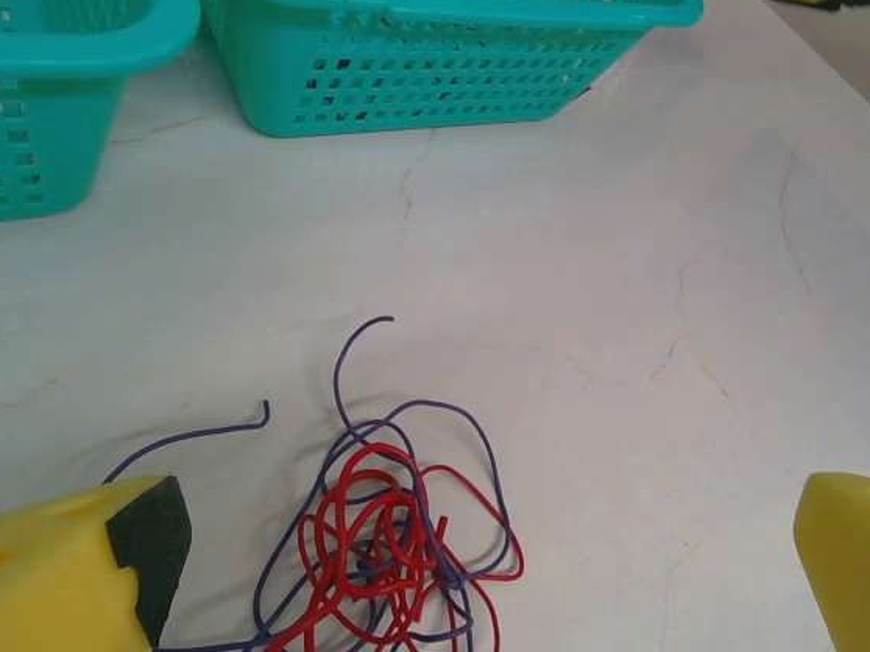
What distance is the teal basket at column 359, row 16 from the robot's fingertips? Approximately 0.192 m.
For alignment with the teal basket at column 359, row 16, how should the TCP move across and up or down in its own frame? 0.047 m to the left and 0.061 m up.
